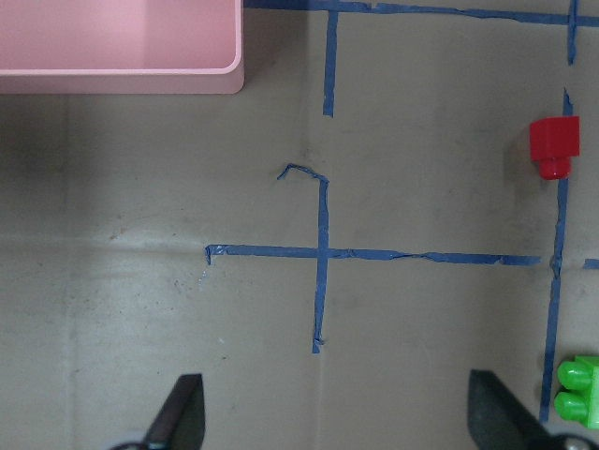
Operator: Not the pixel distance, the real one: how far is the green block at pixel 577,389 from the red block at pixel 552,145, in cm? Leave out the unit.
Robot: 24.1
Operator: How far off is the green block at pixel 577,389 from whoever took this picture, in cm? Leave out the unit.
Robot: 42.8
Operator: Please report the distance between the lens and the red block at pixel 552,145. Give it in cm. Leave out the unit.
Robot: 40.1
